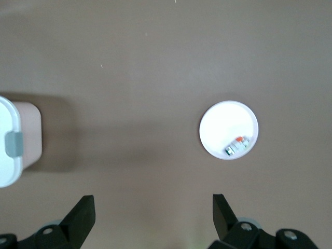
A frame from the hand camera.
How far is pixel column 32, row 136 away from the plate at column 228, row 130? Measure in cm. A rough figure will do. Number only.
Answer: 59
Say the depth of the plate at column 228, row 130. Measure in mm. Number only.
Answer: 641
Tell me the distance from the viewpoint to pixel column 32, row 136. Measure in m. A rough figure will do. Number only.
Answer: 0.58
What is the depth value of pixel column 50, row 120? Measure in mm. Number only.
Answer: 642
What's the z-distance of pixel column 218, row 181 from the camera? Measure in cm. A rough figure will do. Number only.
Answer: 67
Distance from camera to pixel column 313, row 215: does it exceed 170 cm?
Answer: no
